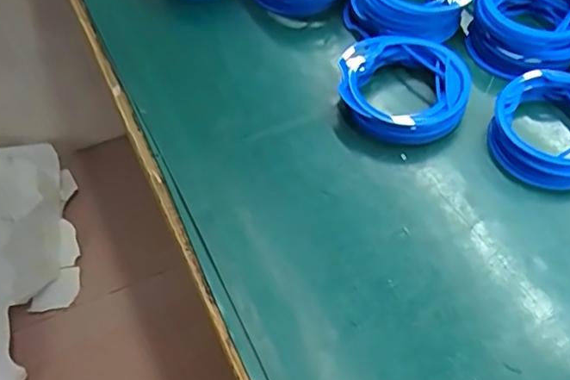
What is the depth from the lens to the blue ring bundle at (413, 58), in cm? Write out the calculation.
Edge pixels: (337, 89), (471, 89)
Actual size across the line of sight ≈ 10.8 cm
Size in pixels = 471 - 337 = 134 px
Focal length ≈ 560 px
Depth = focal length · actual size / size in pixels = 560 · 10.8 / 134 = 45.1 cm
